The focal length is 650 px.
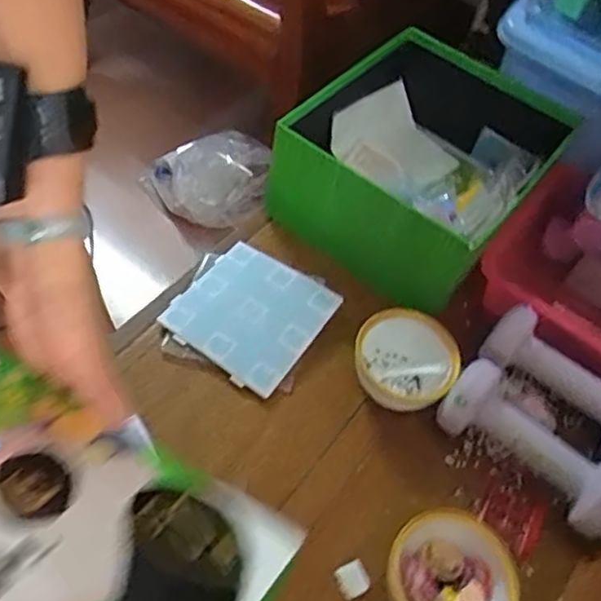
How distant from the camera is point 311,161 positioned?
0.707m

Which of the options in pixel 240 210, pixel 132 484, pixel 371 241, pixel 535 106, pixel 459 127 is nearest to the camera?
pixel 132 484

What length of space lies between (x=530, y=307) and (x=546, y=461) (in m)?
0.153

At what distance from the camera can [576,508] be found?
0.605 meters

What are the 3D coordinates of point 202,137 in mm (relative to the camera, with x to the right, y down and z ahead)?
(-183, -306, 1207)

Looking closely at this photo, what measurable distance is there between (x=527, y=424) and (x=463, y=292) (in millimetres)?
186

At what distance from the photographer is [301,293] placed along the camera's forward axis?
0.717 m

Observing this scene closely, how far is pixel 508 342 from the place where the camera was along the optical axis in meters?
0.693

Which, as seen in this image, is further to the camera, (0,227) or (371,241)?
(371,241)

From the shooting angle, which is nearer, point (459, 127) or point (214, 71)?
point (459, 127)

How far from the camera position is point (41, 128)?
35.8 centimetres

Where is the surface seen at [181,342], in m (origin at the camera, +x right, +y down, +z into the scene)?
(-0.121, 0.042, 0.663)

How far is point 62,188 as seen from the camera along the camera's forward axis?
38.5cm

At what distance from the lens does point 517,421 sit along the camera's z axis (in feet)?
2.072

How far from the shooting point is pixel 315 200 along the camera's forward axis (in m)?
0.738

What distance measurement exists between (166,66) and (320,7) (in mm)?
364

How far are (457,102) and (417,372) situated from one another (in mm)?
407

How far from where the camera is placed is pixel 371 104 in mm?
839

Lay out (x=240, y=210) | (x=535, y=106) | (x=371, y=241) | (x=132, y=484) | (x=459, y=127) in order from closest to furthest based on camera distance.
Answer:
1. (x=132, y=484)
2. (x=371, y=241)
3. (x=535, y=106)
4. (x=459, y=127)
5. (x=240, y=210)

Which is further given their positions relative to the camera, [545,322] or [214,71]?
[214,71]

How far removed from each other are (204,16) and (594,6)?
66.8 centimetres

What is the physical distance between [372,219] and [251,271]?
0.478 ft

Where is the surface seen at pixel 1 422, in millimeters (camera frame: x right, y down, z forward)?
(-190, 77, 411)
